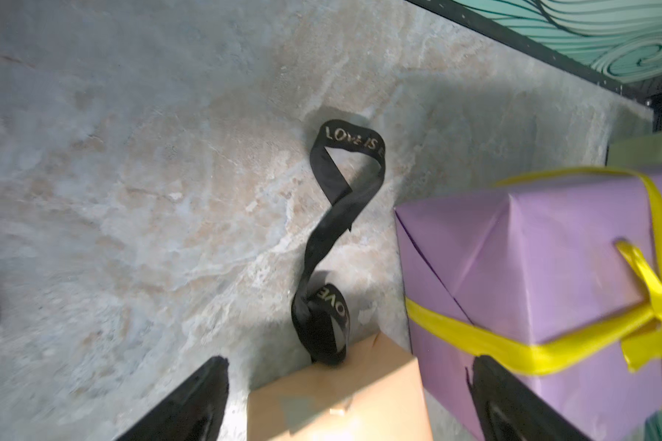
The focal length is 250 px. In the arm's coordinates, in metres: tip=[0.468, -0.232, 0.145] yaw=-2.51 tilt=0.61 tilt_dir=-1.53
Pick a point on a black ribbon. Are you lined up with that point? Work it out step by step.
Black ribbon: at (318, 311)
Spot straight below the gripper: (295, 291)
Error right in the image ≈ 0.018 m
Error up in the image ≈ -0.016 m
Image right, in the arm's axes = (cos(yaw), sin(yaw)) = (cos(-2.51), sin(-2.51)) = (-0.807, -0.590)
Image up, in the arm's axes = (-sin(yaw), cos(yaw)) = (0.590, -0.807)
Move = error right * image right + error up * image up = 0.018 * (-0.807, -0.590) + (-0.016) * (0.590, -0.807) = (-0.024, 0.002) m
New position = tip + move = (0.468, -0.232) + (-0.024, 0.002) = (0.444, -0.230) m
Distance to move = sqrt((-0.024)^2 + 0.002^2) = 0.024 m
Lined up (within 0.02 m)? 0.024 >= 0.02, so no
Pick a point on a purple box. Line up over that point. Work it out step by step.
Purple box: at (513, 261)
Spot straight below the gripper: (295, 291)
Error right in the image ≈ 0.102 m
Error up in the image ≈ 0.032 m
Image right, in the arm's axes = (cos(yaw), sin(yaw)) = (cos(-2.51), sin(-2.51)) = (-0.807, -0.590)
Image up, in the arm's axes = (-sin(yaw), cos(yaw)) = (0.590, -0.807)
Move = error right * image right + error up * image up = 0.102 * (-0.807, -0.590) + 0.032 * (0.590, -0.807) = (-0.063, -0.086) m
New position = tip + move = (0.468, -0.232) + (-0.063, -0.086) = (0.405, -0.318) m
Distance to move = sqrt((-0.063)^2 + (-0.086)^2) = 0.107 m
Lined up before the move (within 0.02 m)? 0.107 >= 0.02, so no
